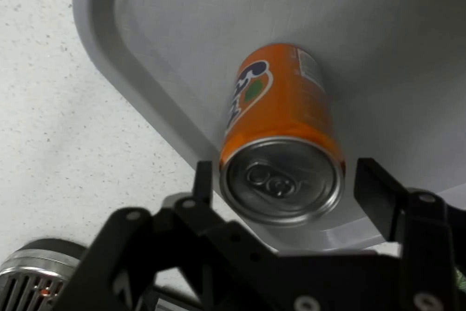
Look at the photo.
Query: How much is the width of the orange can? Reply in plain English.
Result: Just about 4.7 cm.
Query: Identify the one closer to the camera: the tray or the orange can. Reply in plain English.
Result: Pretty sure it's the orange can.
